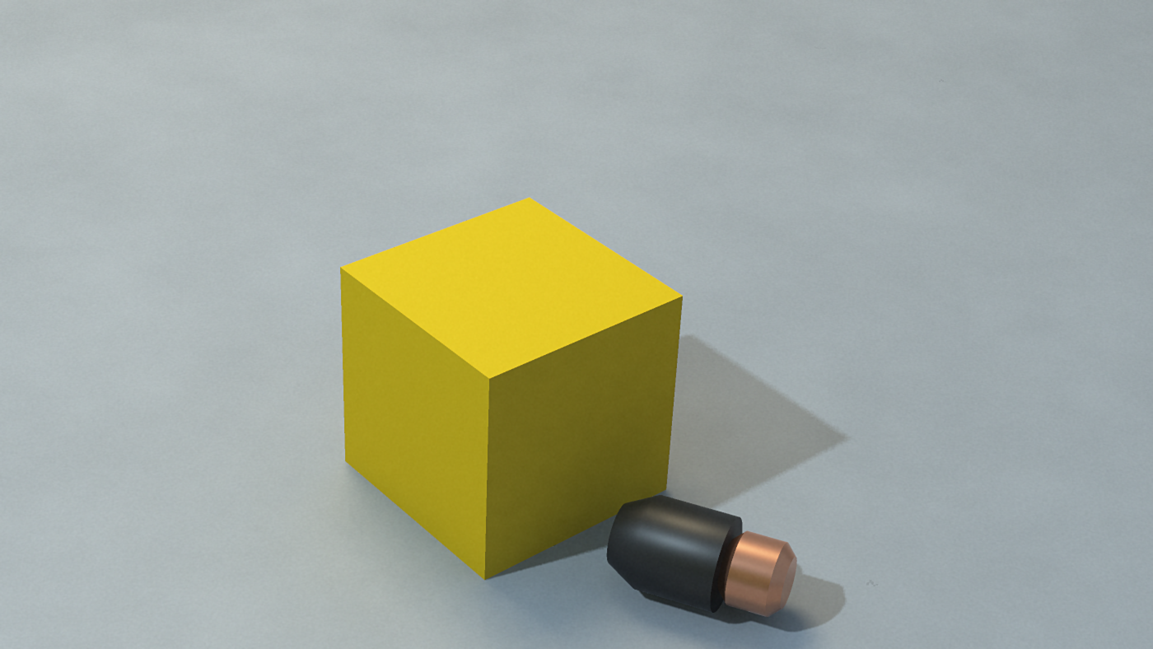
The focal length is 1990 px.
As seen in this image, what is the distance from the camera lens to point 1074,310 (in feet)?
1.776

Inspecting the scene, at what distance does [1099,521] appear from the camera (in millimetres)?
464

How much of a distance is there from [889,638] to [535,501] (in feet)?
0.269

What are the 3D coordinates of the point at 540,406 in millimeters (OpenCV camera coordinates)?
(-8, 17, 423)

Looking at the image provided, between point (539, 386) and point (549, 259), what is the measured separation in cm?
4.0

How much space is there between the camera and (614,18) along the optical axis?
2.259 feet

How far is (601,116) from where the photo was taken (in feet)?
2.054

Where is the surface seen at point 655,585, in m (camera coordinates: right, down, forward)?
(0.017, 0.056, 0.425)

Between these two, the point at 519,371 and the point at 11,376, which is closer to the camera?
the point at 519,371

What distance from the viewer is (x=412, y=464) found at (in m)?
0.445

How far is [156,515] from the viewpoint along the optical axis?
0.451m

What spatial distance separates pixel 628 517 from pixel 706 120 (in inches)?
8.95

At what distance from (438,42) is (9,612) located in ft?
0.982

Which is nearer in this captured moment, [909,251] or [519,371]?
[519,371]

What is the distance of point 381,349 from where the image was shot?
17.29 inches

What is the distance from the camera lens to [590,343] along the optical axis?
1.391ft

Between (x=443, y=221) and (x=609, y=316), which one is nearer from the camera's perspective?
(x=609, y=316)
